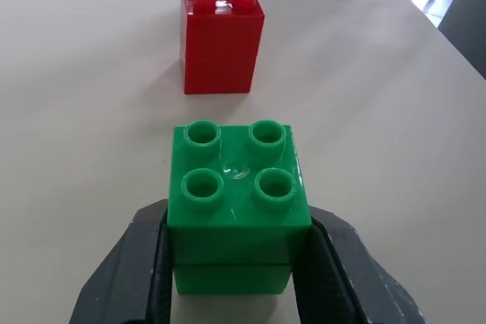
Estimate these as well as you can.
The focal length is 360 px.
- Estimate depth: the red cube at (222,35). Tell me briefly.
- 0.142 m or so.
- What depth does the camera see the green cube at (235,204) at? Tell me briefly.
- It's roughly 0.077 m from the lens.
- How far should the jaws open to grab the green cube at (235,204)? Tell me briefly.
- I'd put it at 0.029 m.
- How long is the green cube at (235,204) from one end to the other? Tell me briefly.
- 0.044 m, roughly.
